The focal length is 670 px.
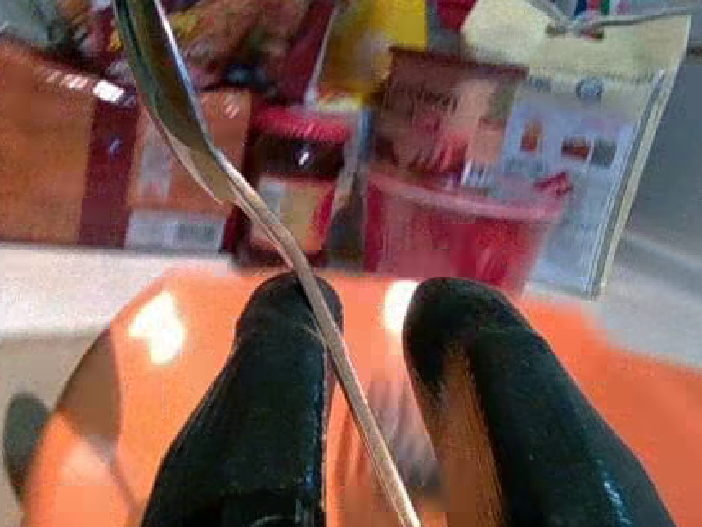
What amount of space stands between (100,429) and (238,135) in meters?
0.30

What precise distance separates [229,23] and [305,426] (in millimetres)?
396

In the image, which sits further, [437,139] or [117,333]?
[437,139]

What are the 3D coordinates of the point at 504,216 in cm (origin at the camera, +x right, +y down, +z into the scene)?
(9.0, -2.7, 39.2)

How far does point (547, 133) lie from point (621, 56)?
0.248ft

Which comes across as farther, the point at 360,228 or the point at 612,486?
the point at 360,228

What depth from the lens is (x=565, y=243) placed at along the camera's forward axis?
1.729 ft

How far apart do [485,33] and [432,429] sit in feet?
1.56

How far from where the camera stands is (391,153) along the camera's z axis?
0.45 metres

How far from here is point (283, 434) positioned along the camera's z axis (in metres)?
0.07

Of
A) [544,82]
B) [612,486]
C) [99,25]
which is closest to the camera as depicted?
[612,486]

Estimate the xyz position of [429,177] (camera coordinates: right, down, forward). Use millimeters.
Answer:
(50, -54, 422)

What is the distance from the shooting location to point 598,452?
0.06 metres

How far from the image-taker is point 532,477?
0.203 ft

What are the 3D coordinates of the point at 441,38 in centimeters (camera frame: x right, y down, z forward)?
(7.4, -18.6, 54.7)

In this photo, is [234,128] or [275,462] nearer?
[275,462]

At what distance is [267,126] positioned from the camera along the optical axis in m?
0.42

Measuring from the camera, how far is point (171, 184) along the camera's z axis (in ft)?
1.41

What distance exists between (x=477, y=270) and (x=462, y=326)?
12.82 inches

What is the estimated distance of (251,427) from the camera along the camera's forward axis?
0.07m

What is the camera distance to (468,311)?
87 millimetres

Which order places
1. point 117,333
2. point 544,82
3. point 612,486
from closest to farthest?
point 612,486, point 117,333, point 544,82

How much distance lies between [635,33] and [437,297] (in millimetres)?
494
